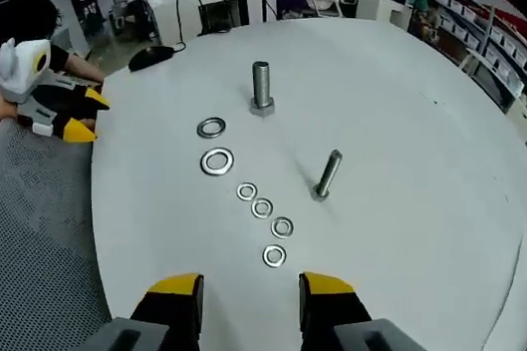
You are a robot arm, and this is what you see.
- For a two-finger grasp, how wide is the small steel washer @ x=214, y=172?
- Close to 1.4in.
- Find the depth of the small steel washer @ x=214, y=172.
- The camera is 8.4in from the small steel washer @ x=214, y=172.
